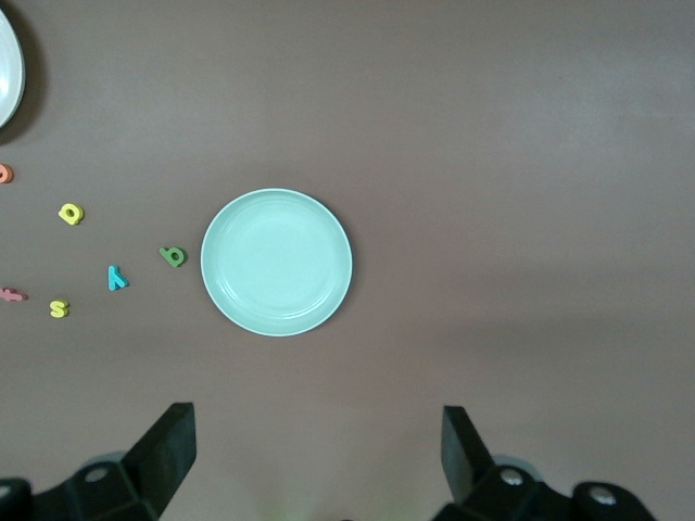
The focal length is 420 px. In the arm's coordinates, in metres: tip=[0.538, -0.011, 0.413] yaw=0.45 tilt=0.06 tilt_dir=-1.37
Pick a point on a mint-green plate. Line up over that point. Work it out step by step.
Mint-green plate: at (276, 257)
Spot straight below the gripper: (343, 255)
Error right in the picture ≈ -0.092 m
Error up in the picture ≈ -0.006 m
Picture right, in the arm's axes = (cos(yaw), sin(yaw)) = (cos(0.45), sin(0.45)) = (0.900, 0.435)
Picture up, in the arm's axes = (-sin(yaw), cos(yaw)) = (-0.435, 0.900)
Move = error right * picture right + error up * picture up = -0.092 * (0.900, 0.435) + (-0.006) * (-0.435, 0.900) = (-0.080, -0.045) m
Goal = tip + move = (0.538, -0.011) + (-0.080, -0.045) = (0.458, -0.056) m
Distance to move = sqrt((-0.080)^2 + (-0.045)^2) = 0.092 m
Already lined up (within 0.02 m)? 0.092 >= 0.02, so no
